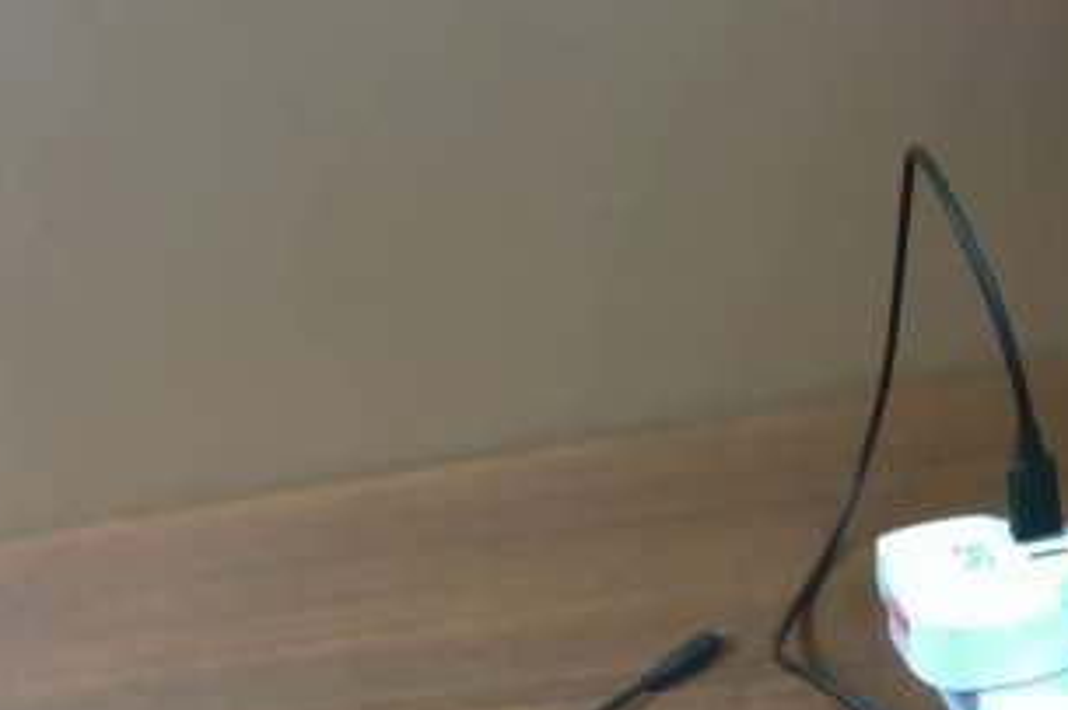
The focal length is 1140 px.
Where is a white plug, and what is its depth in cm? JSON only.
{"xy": [1010, 610], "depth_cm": 33.0}
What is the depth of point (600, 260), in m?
0.594
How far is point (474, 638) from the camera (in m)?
0.474
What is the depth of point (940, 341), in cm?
60.5
